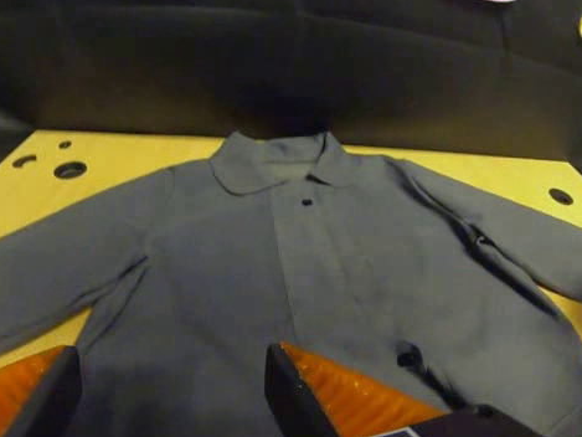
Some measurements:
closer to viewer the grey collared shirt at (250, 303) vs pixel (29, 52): the grey collared shirt at (250, 303)
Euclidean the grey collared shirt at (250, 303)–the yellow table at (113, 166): 34.7 cm
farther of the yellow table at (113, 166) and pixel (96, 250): the yellow table at (113, 166)
